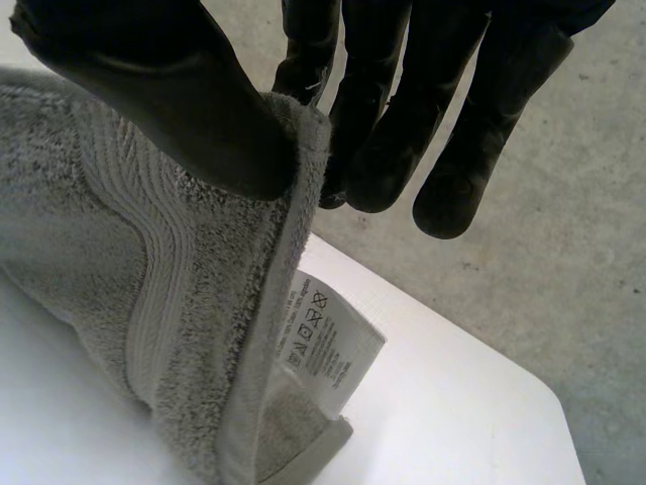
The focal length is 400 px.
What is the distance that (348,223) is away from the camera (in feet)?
2.555

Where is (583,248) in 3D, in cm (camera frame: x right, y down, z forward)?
(42.4, 1.4, 63.3)

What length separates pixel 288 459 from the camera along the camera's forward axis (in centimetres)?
31.7

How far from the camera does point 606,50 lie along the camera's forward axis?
1.888 feet

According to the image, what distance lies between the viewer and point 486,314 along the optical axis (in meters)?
0.710

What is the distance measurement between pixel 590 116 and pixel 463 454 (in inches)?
20.46

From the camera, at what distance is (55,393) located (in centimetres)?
27.4

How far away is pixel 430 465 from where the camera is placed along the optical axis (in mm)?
381

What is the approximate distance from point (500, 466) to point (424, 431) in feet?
0.317

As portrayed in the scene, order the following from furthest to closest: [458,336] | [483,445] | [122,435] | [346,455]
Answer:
[458,336], [483,445], [346,455], [122,435]

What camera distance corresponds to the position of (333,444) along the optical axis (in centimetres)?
34.9

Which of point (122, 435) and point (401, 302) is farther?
point (401, 302)

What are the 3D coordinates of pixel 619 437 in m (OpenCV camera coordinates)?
(0.503, 0.332, 0.662)

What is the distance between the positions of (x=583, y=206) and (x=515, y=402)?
12.67 inches

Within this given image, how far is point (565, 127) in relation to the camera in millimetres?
612

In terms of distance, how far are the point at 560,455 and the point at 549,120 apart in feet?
1.577

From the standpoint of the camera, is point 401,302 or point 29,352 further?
point 401,302

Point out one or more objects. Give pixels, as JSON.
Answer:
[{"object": "white care label", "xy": [327, 340]}]
